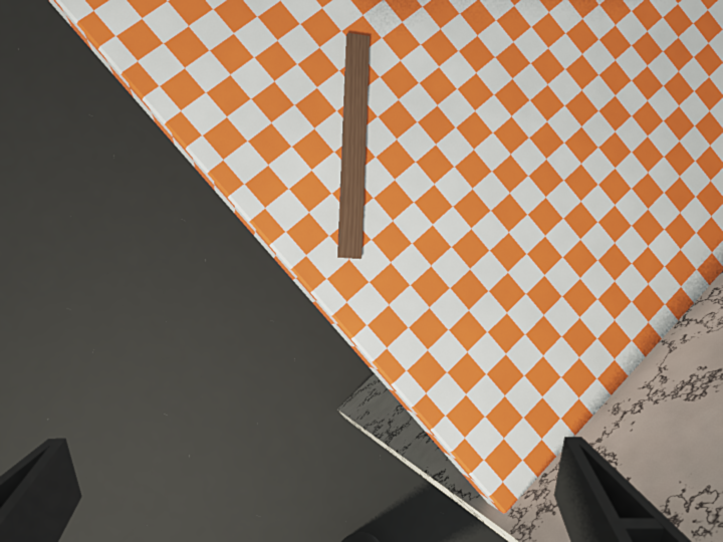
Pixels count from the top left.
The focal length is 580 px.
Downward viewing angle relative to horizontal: 76 degrees
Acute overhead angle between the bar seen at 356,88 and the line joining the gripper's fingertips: 88 degrees
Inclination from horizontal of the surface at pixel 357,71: 0 degrees
